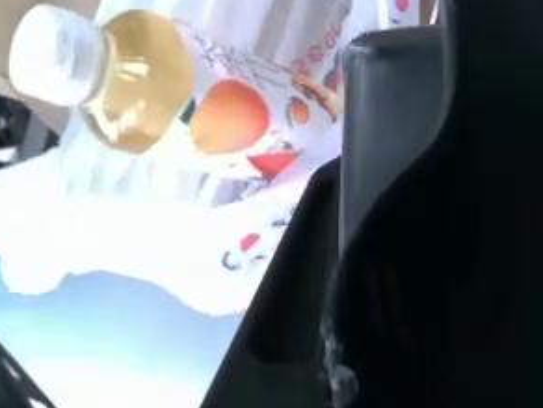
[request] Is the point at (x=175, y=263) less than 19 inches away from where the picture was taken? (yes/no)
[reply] Yes.
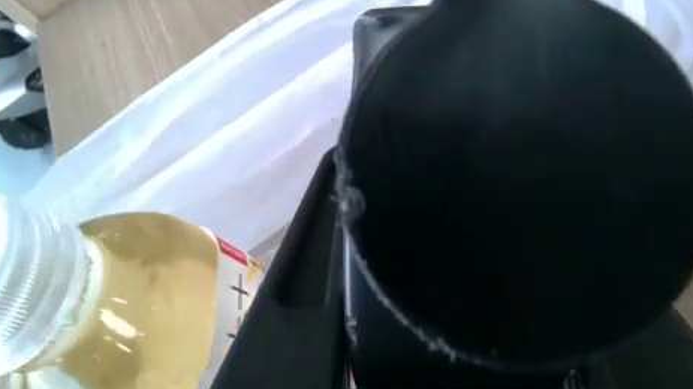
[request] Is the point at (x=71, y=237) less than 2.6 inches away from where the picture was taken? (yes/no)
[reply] No.
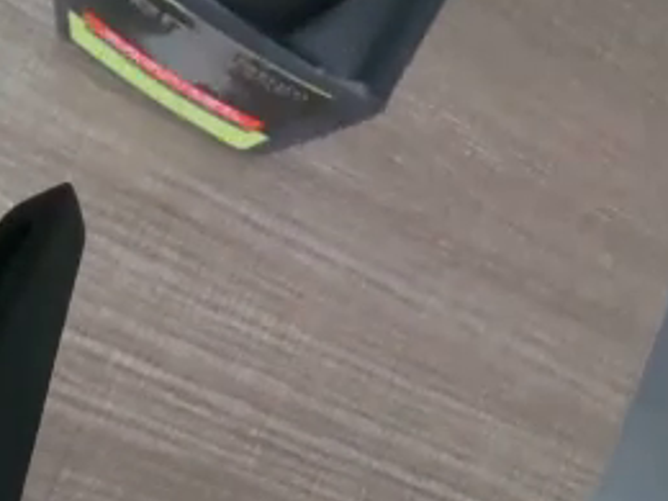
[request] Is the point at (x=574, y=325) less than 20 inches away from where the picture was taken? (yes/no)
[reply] Yes.
